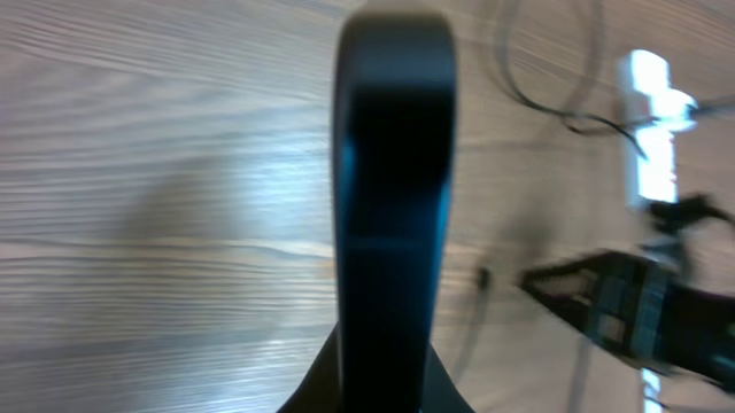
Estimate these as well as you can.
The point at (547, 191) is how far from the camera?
Approximately 43.5cm.
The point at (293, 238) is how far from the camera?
Approximately 31.4cm.
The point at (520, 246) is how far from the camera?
Approximately 41.6cm.
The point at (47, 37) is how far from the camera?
Approximately 25.0cm.
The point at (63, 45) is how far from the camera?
Approximately 25.4cm.
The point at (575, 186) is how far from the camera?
Approximately 45.5cm.
